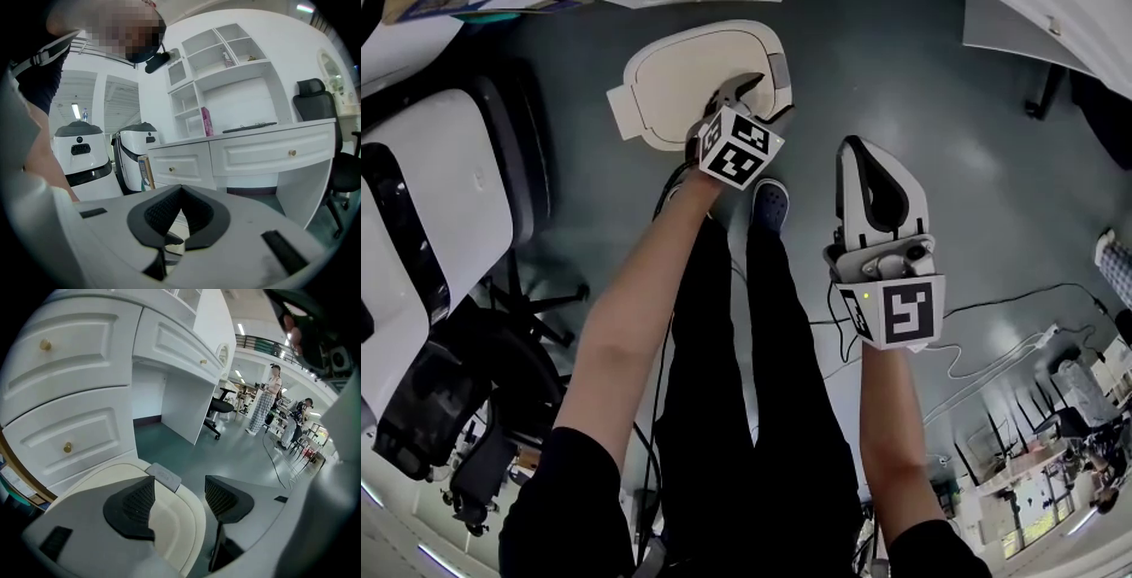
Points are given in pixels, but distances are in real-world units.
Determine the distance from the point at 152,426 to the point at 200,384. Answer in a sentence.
The estimated distance from the point at 200,384 to the point at 152,426 is 30.4 inches.
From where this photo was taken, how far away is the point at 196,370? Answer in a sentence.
In this image, the depth of the point at 196,370 is roughly 13.6 inches.
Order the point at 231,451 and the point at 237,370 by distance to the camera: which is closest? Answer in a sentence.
Of the point at 231,451 and the point at 237,370, the camera is closer to the point at 231,451.
